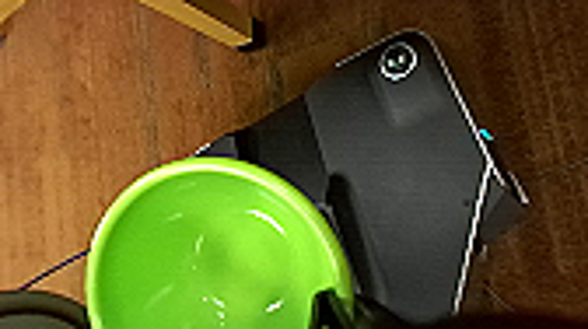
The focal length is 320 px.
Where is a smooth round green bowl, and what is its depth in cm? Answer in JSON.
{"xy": [215, 257], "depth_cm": 16.4}
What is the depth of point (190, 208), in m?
0.156
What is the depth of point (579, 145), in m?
0.588
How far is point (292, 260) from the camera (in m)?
0.155
